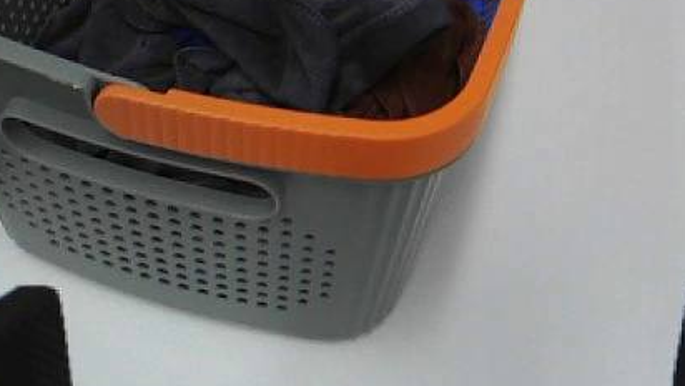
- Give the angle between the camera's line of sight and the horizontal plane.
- 54°.
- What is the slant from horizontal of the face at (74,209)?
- 88°.
